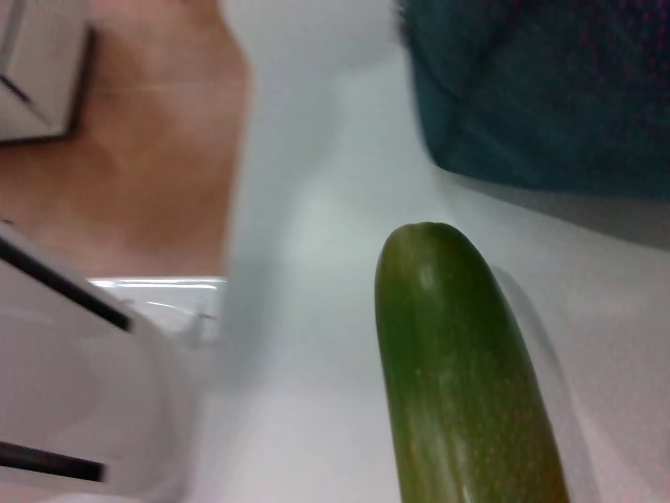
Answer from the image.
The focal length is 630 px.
For this photo, is point <70, 214> or point <293, 95> closer to the camera? Answer: point <293, 95>
Give the depth of point <283, 151> relative to the camera. No need to be exact. Don't use digits. Answer: two hundred ninety-four millimetres
How far is point <320, 230> from where the picture was taken? No need to be exact. Don't use digits. Answer: two hundred seventy-six millimetres
